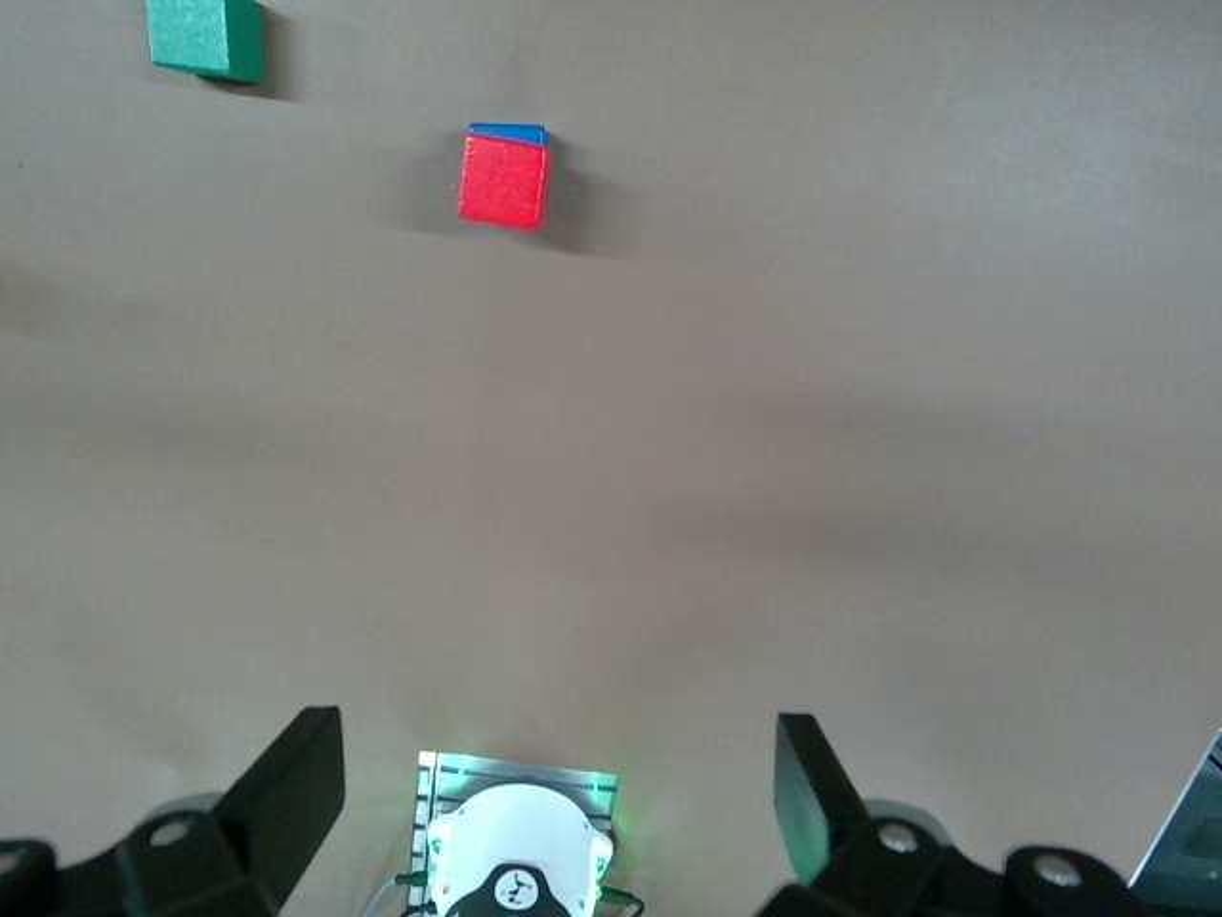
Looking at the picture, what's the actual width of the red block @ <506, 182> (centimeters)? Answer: 5.4 cm
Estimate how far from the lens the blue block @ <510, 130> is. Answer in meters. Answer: 0.483 m
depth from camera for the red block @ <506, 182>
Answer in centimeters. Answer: 46.7 cm
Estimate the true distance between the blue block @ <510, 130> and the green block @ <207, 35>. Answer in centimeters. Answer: 19.5 cm
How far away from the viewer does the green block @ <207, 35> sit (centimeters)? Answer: 45.8 cm
